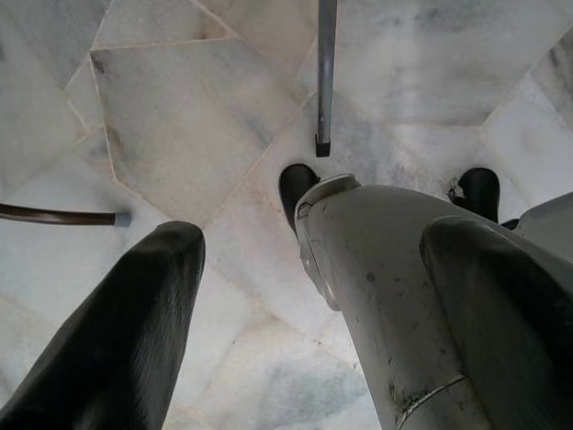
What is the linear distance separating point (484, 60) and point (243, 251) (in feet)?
1.623

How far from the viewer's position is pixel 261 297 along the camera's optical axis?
0.636 meters

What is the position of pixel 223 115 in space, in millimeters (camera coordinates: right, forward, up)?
(-101, 600, 160)

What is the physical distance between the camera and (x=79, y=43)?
0.587 metres

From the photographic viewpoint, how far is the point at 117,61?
0.591 metres

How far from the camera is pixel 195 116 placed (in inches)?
23.67

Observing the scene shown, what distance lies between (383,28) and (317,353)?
54.5 centimetres

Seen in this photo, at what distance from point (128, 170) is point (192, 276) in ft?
1.909

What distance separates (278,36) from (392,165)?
0.274m

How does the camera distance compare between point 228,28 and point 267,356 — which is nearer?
point 228,28

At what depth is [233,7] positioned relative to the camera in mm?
578

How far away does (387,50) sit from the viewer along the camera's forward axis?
586 millimetres

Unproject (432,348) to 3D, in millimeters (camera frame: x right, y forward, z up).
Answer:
(38, 97, -35)

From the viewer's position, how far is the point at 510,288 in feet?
0.219

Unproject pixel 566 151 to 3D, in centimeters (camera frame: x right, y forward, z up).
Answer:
(45.7, 60.4, 10.4)

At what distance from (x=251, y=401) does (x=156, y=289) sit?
67.7 centimetres

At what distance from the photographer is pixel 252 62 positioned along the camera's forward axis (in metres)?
0.588

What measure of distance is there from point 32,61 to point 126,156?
20.5 cm

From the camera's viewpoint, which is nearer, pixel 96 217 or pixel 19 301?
pixel 96 217

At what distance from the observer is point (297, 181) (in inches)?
23.33

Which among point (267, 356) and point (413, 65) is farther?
point (267, 356)
